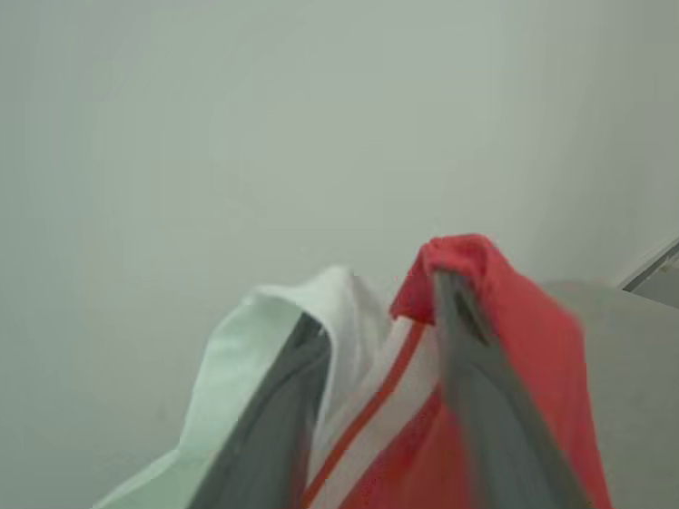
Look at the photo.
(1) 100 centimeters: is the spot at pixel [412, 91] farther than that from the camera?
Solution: nope
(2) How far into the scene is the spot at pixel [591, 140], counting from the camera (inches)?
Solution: about 27.4 inches
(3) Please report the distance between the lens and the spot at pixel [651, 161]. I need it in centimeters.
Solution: about 83.3 centimeters
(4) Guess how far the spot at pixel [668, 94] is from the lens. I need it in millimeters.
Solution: about 794 millimeters
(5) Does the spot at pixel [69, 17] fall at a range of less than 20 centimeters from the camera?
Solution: nope
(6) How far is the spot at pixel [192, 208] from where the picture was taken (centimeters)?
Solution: about 41.0 centimeters
